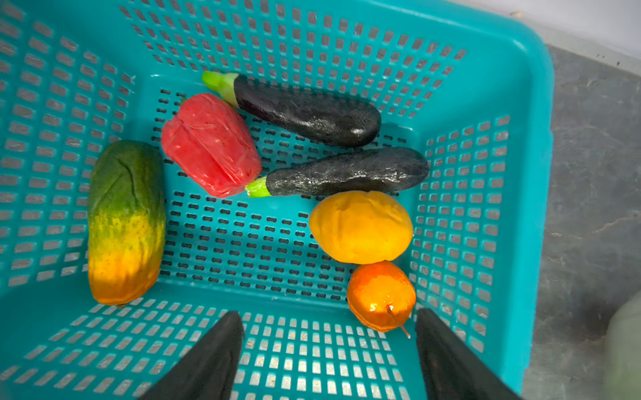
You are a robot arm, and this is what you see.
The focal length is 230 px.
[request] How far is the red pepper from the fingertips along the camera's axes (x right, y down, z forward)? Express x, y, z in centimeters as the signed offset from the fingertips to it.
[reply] (-8.9, -9.0, 7.8)
